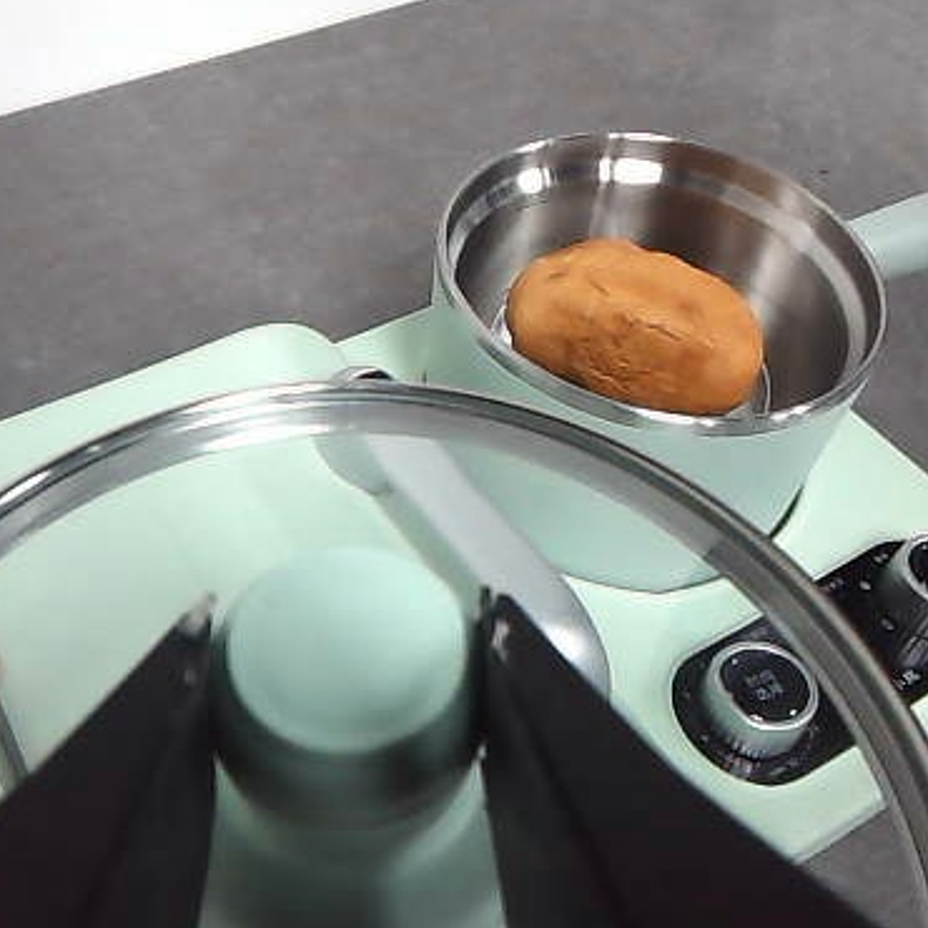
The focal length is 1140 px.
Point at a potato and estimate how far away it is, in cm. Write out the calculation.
Location: (643, 329)
Edge pixels: (515, 284), (758, 365)
Size in the image = √((758 − 515)² + (365 − 284)²) = 256 px
True size ≈ 8.8 cm
Depth = focal length × true size ÷ size in the image = 1140 × 8.8 ÷ 256 = 39.2 cm
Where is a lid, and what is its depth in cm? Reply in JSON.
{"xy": [332, 520], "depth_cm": 38.8}
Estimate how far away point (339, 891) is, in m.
0.12
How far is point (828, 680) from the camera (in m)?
0.16
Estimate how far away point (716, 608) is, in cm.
40.2
